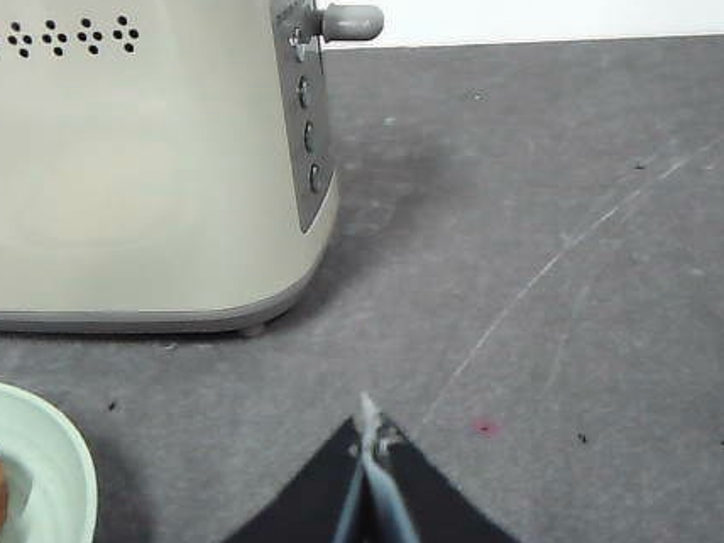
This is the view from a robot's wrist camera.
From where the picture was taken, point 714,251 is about 40 cm away.
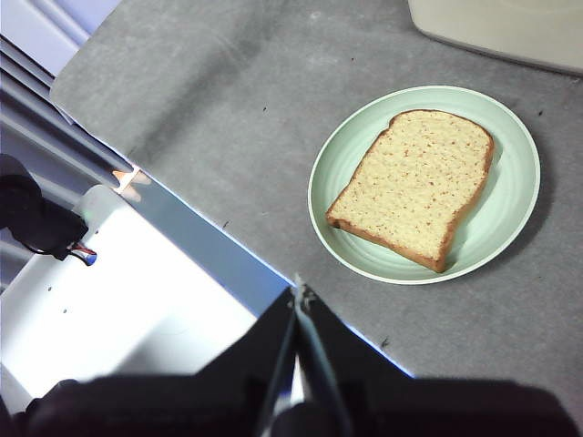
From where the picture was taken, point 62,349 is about 48 cm away.
